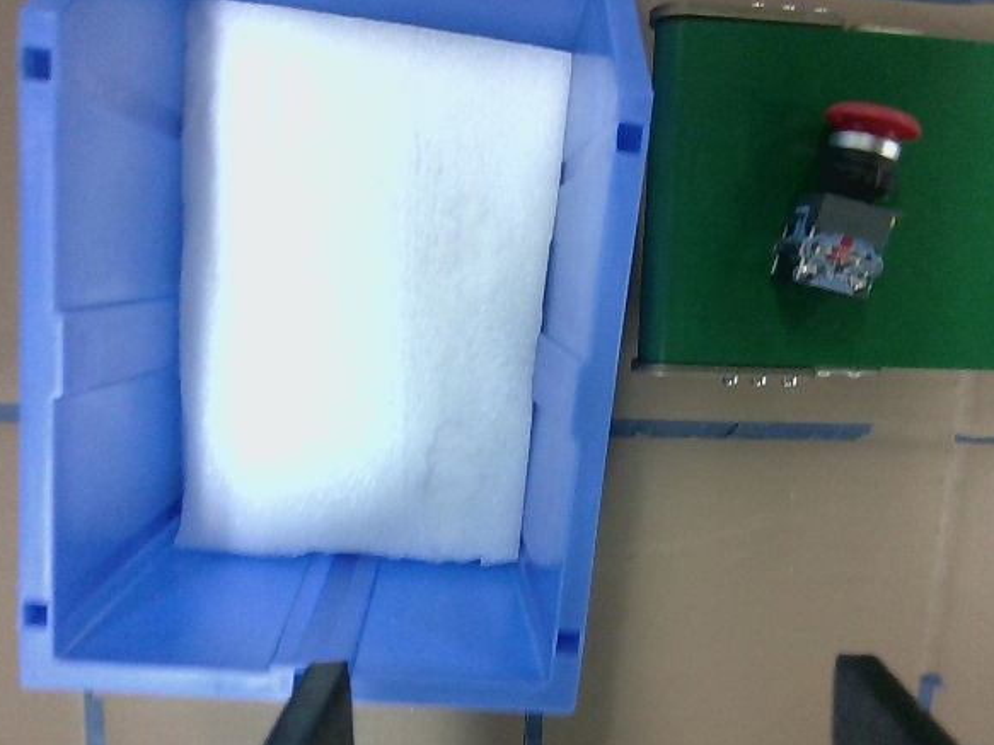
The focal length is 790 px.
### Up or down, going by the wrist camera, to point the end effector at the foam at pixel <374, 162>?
Up.

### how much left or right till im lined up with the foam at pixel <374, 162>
Left by 3.2 in.

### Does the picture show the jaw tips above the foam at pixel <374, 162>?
No.

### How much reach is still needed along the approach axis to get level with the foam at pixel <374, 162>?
8.3 in.

